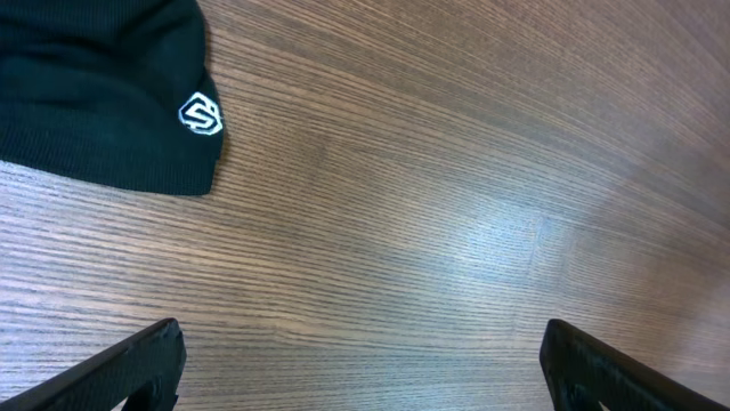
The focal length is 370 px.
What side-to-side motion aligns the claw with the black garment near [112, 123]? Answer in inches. left: 3.5
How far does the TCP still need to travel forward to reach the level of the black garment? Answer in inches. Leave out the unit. 2.3
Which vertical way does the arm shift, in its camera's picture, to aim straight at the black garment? up
